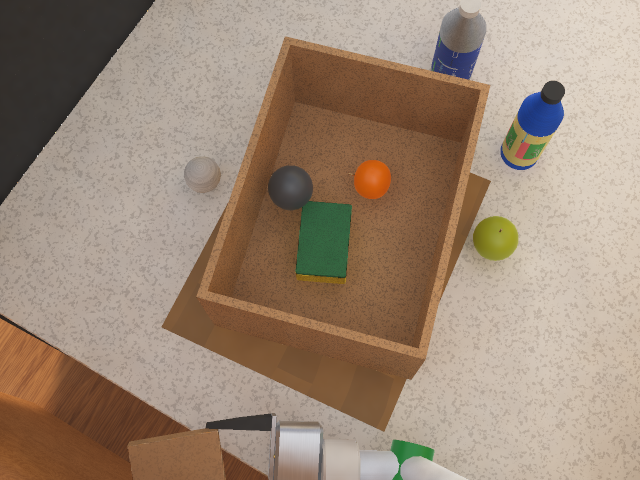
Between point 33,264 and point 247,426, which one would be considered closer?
point 247,426

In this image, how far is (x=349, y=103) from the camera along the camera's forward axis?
47.77 inches

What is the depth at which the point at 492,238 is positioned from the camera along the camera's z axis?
1.123 m

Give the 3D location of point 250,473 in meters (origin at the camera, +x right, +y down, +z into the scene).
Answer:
(-0.152, 0.510, 1.682)

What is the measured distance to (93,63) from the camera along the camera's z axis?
4.140 feet

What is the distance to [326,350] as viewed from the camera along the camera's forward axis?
1.082 m

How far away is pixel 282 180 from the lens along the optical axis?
3.641ft

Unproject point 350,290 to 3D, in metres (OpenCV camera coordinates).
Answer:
(0.046, 0.076, 1.156)

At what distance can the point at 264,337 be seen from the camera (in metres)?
1.122

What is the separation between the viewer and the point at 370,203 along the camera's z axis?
120.0 centimetres

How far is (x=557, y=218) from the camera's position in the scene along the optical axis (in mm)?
1196

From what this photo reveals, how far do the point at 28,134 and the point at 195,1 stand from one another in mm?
369

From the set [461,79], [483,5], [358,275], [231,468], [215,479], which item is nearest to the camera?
[215,479]

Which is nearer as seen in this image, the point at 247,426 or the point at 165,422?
the point at 247,426

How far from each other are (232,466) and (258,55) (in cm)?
90.2

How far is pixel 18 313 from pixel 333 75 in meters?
0.591

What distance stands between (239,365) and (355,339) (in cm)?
23.8
